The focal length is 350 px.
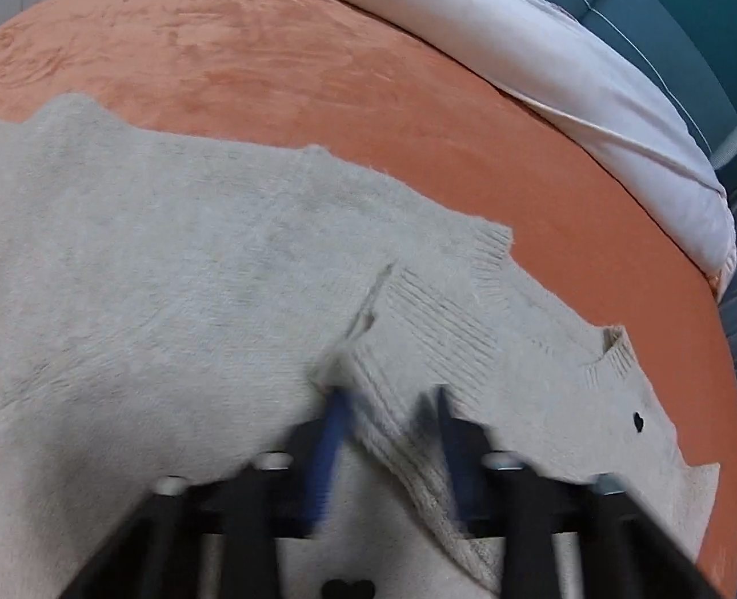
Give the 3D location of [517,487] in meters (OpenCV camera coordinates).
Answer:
(0.033, 0.042, 0.065)

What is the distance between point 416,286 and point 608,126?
0.592m

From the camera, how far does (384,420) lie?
0.415 feet

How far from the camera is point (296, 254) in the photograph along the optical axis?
0.149 m

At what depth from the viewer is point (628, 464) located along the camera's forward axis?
0.616 ft

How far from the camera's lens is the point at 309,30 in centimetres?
29.2

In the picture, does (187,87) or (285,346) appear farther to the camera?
(187,87)

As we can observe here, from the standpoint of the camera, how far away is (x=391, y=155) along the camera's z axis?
23.4 centimetres

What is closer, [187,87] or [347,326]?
[347,326]

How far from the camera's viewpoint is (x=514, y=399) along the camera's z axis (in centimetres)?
16.8

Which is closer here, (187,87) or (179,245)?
(179,245)

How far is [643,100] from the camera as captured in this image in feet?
1.573

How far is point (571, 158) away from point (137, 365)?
0.588 meters

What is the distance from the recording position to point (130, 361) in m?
0.101

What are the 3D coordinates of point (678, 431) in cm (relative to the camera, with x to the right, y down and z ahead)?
(37.0, 15.9, 27.4)

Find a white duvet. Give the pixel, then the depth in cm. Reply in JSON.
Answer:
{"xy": [503, 47], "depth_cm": 40.1}

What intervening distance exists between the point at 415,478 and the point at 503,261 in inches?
5.78

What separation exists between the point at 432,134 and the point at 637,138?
55.0 cm
